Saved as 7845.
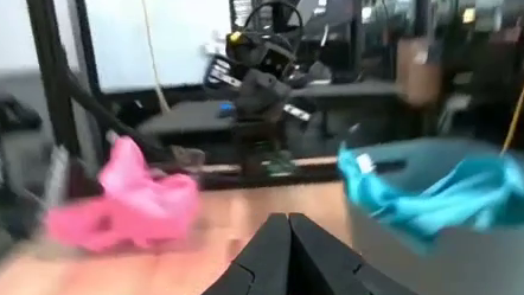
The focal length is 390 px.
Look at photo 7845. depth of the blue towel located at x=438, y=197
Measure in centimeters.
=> 42.9 cm
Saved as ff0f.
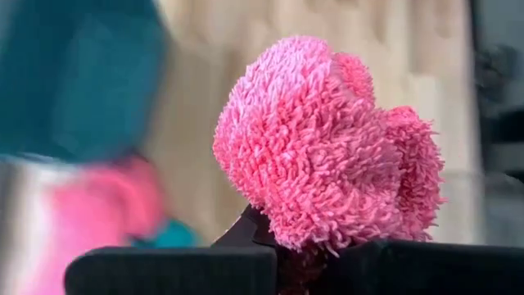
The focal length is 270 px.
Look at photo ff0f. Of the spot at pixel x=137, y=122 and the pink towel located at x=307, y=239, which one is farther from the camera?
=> The spot at pixel x=137, y=122
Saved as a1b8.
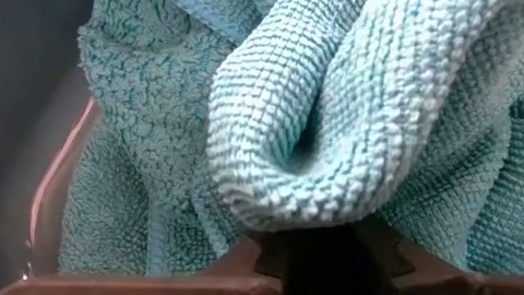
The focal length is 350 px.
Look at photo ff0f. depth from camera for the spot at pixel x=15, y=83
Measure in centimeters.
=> 36.2 cm
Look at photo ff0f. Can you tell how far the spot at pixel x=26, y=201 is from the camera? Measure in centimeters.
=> 40.7 cm
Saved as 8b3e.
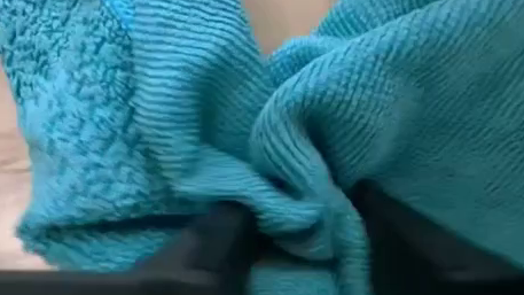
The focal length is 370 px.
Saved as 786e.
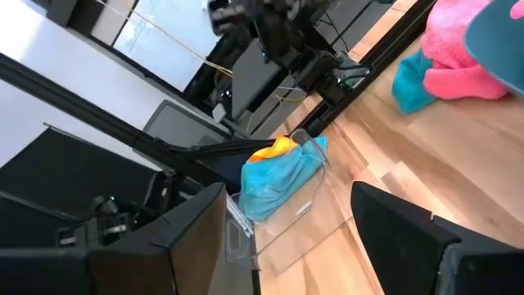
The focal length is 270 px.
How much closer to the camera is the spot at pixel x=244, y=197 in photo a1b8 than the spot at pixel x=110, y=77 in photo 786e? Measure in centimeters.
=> 283.3 cm
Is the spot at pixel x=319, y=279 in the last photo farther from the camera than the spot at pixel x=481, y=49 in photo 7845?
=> No
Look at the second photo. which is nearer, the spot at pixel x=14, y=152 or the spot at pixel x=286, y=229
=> The spot at pixel x=286, y=229
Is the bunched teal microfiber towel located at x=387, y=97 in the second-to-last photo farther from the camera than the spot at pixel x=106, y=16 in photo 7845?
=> No
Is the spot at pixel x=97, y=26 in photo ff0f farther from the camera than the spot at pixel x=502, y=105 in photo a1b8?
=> Yes
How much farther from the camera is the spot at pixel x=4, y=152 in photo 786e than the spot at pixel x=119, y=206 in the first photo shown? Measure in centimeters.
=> 169.9 cm
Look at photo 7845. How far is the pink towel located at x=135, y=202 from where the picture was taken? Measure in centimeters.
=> 50.9 cm
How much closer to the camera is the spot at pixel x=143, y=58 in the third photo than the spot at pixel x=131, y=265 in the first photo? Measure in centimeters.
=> 39.1 cm
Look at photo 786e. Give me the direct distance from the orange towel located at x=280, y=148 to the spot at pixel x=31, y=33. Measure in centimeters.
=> 329.3 cm
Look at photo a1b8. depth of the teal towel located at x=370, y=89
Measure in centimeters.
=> 6.8 cm
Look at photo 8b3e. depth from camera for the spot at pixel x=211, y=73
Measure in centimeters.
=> 9.4 cm
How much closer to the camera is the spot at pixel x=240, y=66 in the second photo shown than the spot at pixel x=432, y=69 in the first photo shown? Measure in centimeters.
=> 194.6 cm
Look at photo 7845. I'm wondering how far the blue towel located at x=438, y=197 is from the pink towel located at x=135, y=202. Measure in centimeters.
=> 37.4 cm
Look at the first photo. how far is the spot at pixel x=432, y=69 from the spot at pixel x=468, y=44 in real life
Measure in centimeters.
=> 23.4 cm
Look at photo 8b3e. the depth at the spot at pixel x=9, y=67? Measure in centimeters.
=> 10.3 cm
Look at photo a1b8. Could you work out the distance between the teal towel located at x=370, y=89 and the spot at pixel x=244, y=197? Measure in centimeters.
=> 3.2 cm
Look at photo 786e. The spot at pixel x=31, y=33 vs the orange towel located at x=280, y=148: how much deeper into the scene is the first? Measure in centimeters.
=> 200.6 cm
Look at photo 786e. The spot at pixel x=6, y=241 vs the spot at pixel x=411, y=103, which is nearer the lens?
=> The spot at pixel x=411, y=103
